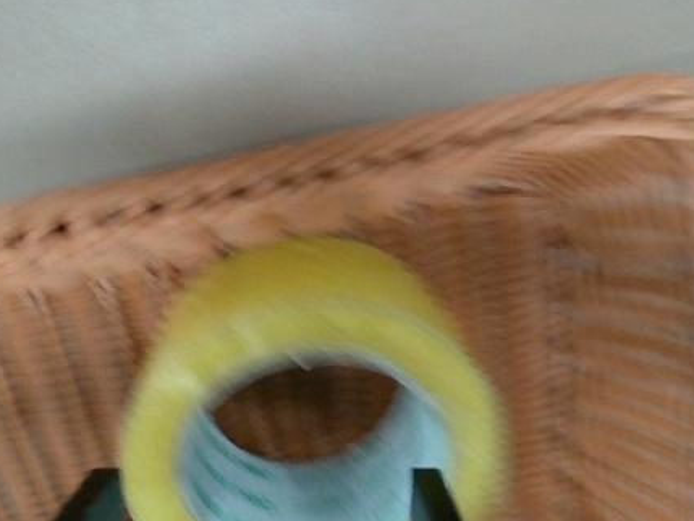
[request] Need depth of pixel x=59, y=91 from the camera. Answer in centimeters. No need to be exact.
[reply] That's 19 centimeters.
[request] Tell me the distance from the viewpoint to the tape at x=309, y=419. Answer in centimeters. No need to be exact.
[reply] Somewhere near 24 centimeters.
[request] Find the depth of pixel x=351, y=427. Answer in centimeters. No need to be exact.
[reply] Approximately 24 centimeters.
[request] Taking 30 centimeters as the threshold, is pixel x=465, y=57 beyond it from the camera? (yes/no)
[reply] no
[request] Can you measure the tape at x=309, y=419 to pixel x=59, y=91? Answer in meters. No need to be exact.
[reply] Around 0.15 meters.
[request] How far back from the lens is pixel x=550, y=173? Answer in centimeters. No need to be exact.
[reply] I'd estimate 21 centimeters.
